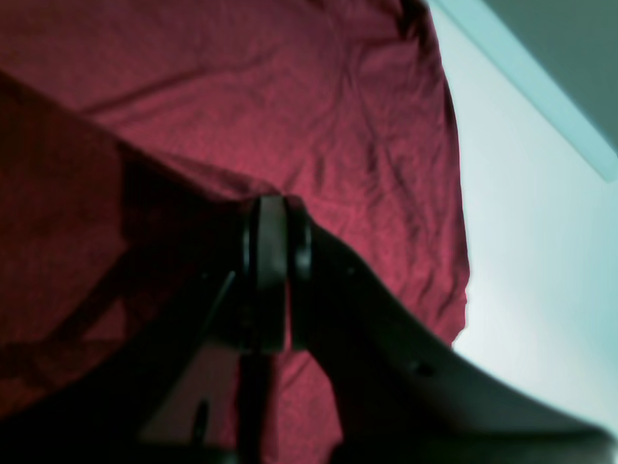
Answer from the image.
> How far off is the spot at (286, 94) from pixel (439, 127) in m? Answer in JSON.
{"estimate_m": 0.158}
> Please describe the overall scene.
A large piece of dark red fabric with visible seams or folds lies across a pale surface. Dark gripper fingers extend from the bottom of the view and meet at the fabric. A teal-coloured strip is visible in the upper right corner.
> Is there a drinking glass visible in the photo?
No, there is no drinking glass visible in the photo.
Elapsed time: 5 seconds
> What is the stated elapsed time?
5 seconds
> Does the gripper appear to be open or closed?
It appears closed.
